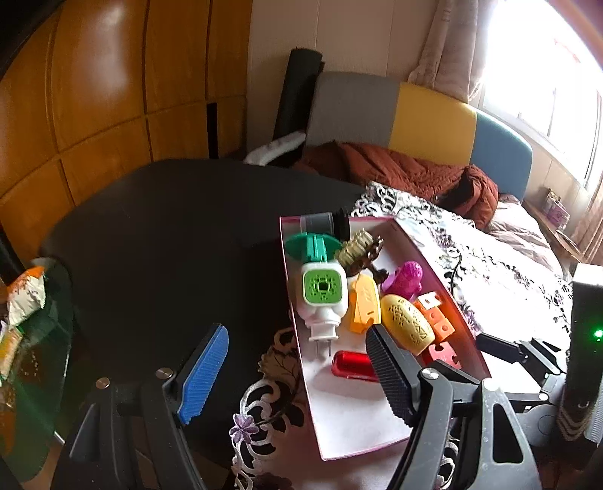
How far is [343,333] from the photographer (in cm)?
22.8

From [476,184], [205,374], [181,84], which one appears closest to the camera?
[205,374]

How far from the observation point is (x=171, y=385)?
0.067m

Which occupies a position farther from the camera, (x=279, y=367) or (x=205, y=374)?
(x=279, y=367)

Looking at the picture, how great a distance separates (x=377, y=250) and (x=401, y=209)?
0.822 feet

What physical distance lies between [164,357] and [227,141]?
4.217 feet

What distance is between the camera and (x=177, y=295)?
256mm

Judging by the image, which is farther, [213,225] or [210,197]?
[210,197]

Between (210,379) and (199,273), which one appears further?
(199,273)

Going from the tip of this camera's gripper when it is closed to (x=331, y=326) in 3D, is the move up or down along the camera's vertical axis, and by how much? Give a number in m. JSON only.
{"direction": "down", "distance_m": 0.025}

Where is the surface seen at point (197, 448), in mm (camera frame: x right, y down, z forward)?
(-84, 158, 136)

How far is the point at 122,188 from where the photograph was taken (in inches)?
19.12

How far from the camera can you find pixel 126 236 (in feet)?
1.100

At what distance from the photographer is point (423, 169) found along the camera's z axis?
726 mm

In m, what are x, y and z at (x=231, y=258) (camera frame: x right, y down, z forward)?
(-0.089, -0.007, 0.310)

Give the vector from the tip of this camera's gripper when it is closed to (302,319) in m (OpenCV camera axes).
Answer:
(0.007, 0.024, 0.107)

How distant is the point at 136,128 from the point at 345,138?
0.870 metres

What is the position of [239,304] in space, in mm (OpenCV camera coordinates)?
(-65, 46, 253)

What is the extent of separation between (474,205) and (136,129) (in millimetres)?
1229

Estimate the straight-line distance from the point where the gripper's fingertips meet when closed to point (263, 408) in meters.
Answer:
0.101

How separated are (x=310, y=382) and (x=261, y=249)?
7.77 inches

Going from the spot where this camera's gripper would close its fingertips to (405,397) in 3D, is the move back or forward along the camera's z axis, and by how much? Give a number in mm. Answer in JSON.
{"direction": "back", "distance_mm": 66}

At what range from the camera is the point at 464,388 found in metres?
0.061

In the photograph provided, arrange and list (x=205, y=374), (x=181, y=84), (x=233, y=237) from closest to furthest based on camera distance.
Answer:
1. (x=205, y=374)
2. (x=233, y=237)
3. (x=181, y=84)

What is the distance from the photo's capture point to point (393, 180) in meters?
0.659

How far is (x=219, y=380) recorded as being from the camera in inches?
7.34

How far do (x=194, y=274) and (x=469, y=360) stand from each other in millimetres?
351
